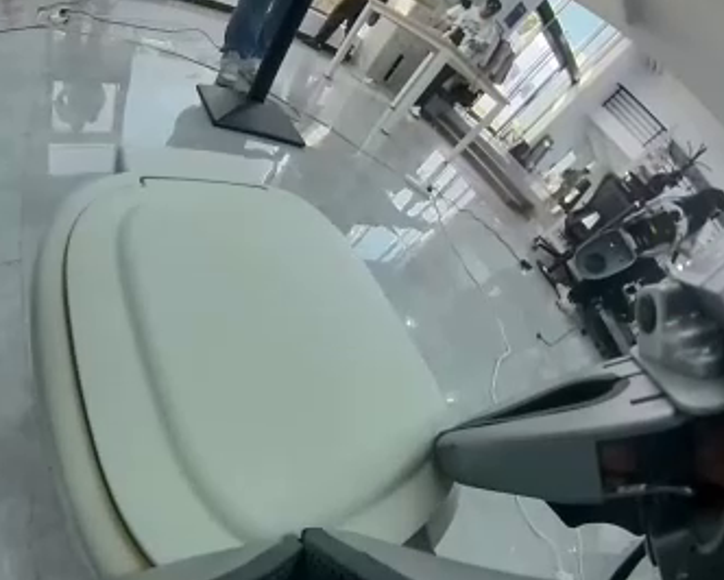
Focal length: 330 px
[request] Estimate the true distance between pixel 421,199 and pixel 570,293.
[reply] ~1.46 m
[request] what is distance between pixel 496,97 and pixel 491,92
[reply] ~0.05 m
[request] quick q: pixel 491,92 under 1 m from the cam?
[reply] No
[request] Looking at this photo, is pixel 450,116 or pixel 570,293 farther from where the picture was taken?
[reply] Pixel 450,116
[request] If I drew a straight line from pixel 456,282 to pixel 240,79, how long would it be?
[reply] ~1.21 m
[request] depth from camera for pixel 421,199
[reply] ~1.74 m
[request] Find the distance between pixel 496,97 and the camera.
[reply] ~2.29 m
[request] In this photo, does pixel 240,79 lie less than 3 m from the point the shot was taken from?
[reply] Yes
